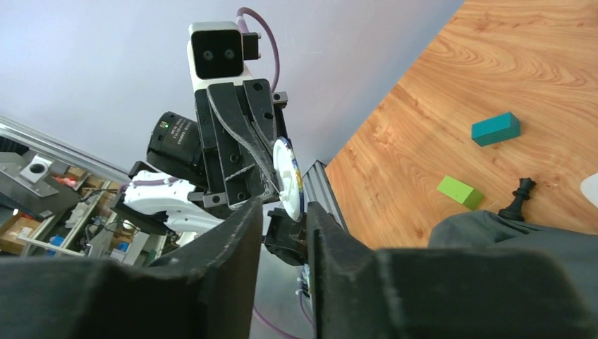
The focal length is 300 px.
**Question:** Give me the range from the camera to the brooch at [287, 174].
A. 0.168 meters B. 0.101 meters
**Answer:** A.

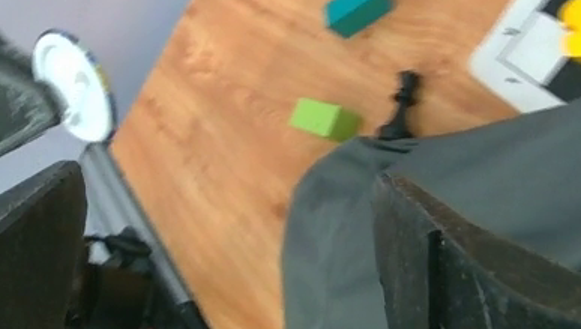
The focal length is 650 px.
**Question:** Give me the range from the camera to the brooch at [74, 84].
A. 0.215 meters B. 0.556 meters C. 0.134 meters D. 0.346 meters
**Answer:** A.

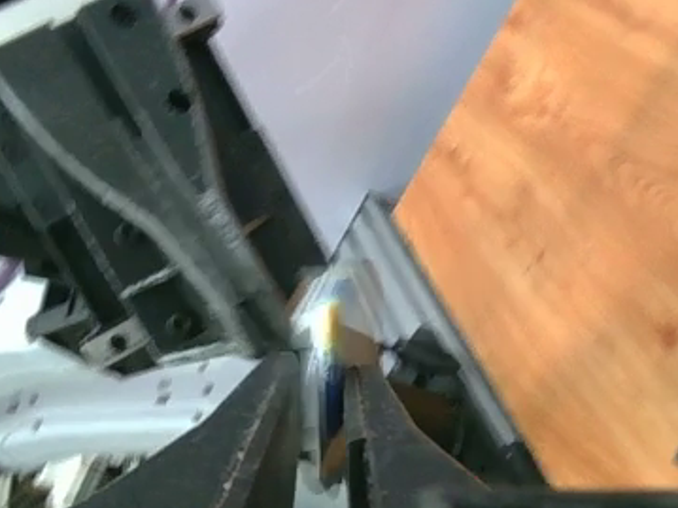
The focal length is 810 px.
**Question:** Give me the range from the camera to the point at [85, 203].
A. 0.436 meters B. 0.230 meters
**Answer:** B.

